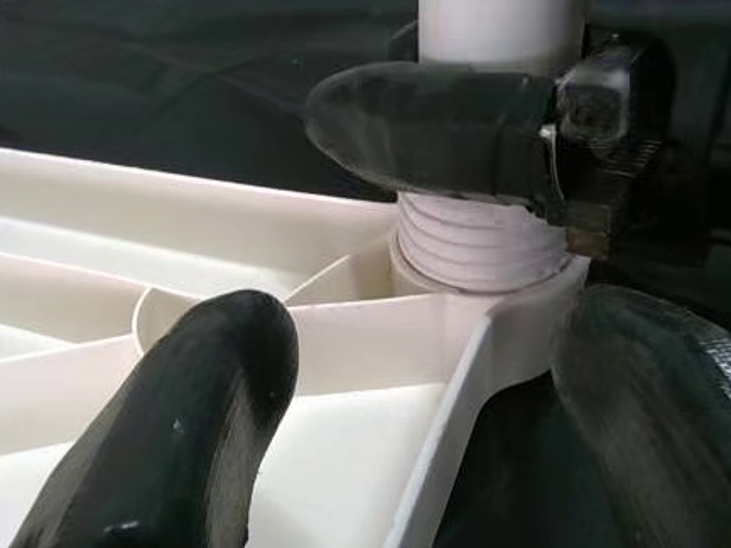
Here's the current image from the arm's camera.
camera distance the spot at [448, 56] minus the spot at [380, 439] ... -2.6 centimeters
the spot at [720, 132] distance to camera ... 11.6 centimeters
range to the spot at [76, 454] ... 6.4 centimeters
